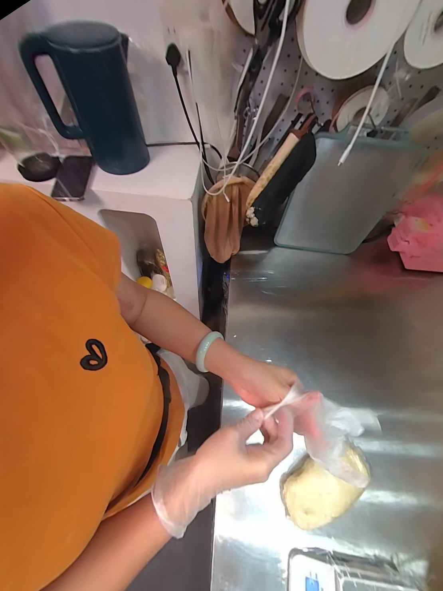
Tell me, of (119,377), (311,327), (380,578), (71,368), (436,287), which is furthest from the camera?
(311,327)

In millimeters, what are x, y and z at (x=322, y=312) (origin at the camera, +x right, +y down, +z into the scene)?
(548, 94, 1242)

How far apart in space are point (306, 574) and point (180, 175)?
0.922m

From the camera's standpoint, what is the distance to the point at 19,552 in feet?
0.508

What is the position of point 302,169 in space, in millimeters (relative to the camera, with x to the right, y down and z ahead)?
(197, -307, 558)

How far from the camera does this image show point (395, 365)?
2.782 ft

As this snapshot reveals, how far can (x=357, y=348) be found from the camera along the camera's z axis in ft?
3.258

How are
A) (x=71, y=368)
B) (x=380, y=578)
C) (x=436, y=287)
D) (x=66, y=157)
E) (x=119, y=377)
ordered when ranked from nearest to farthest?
(x=71, y=368) → (x=119, y=377) → (x=380, y=578) → (x=66, y=157) → (x=436, y=287)

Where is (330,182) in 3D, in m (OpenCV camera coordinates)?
(0.287, -0.296, 0.603)

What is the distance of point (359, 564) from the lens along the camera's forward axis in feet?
1.490

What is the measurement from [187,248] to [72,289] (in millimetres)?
639

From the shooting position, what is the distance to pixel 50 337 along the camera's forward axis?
0.601 feet

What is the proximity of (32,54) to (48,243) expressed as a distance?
0.576m

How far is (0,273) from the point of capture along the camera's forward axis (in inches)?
6.39

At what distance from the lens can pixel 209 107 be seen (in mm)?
636

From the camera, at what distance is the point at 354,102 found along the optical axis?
0.512 metres

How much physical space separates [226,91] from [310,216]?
1.291ft

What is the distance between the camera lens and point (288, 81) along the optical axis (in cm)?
56.2

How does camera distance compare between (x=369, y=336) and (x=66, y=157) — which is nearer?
(x=66, y=157)

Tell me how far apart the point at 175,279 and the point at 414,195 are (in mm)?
822

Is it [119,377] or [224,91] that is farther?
[224,91]

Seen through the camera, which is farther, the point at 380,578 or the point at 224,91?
the point at 224,91

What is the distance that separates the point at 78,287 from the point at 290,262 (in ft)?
2.677
